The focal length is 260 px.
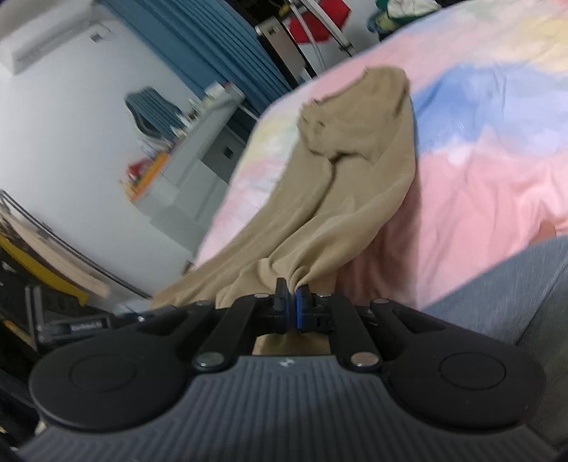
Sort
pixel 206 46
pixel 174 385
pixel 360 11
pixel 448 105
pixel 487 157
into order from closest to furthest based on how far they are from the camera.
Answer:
pixel 174 385, pixel 487 157, pixel 448 105, pixel 360 11, pixel 206 46

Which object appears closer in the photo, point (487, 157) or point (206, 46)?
point (487, 157)

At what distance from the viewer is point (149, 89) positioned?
1.810 m

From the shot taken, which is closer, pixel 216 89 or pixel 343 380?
pixel 343 380

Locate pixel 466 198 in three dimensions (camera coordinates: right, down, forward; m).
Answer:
(0.207, -0.030, 0.258)

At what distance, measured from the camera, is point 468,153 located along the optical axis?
11.29 inches

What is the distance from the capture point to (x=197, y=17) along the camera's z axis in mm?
1628

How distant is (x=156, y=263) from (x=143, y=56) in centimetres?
186.6

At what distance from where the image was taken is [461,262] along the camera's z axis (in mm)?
222

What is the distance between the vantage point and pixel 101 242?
1.246m

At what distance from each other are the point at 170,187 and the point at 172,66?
146.3cm

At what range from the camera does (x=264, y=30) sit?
1097 millimetres

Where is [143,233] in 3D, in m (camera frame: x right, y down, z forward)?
(-0.906, 0.057, 1.483)

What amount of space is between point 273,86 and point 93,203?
1673 mm

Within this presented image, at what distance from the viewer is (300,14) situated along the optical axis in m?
1.103

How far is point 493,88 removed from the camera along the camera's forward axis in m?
0.299

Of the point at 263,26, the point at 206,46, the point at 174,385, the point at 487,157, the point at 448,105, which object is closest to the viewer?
the point at 174,385

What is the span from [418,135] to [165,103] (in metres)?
2.170

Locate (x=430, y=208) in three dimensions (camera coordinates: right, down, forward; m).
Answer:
(0.170, -0.020, 0.287)

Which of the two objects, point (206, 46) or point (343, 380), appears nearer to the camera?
point (343, 380)

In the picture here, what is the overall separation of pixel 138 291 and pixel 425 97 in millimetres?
1576

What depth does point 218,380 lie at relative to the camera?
0.050m

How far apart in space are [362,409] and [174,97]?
8.279 ft
